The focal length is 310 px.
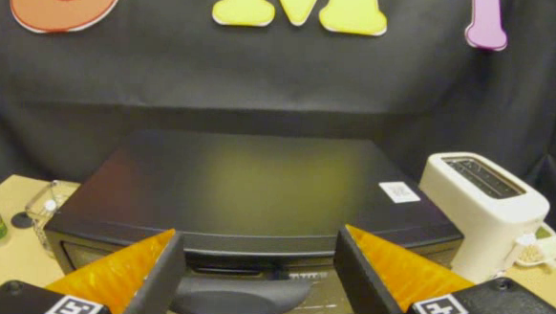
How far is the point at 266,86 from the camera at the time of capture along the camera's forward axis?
53.9cm

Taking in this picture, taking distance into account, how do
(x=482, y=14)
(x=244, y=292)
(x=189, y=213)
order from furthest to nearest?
(x=482, y=14)
(x=189, y=213)
(x=244, y=292)

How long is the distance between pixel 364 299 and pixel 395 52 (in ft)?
1.900

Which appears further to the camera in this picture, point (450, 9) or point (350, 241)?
point (450, 9)

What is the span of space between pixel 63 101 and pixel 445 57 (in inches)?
30.97

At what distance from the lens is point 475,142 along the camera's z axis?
27.02 inches

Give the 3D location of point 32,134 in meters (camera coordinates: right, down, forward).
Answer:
(-0.493, -0.033, 0.491)

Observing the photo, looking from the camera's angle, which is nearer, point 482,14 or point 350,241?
point 350,241

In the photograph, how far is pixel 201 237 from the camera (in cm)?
19.3

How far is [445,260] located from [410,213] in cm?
5.8

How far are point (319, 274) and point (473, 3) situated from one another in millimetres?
744

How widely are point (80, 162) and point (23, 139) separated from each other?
0.496ft

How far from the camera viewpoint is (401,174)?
11.77 inches

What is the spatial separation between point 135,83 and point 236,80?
18.3 centimetres

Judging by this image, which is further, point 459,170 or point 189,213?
point 459,170

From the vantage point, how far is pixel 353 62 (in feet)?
1.815

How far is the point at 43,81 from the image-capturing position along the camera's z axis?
1.501 feet

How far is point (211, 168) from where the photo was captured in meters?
0.287

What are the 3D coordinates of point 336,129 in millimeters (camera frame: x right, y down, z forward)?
(112, -57, 584)

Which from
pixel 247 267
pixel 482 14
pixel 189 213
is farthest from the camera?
pixel 482 14

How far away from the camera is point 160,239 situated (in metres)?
0.140

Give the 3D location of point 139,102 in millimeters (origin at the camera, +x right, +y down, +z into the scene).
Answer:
(-246, -105, 508)

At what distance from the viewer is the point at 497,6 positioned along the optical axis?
1.825 ft
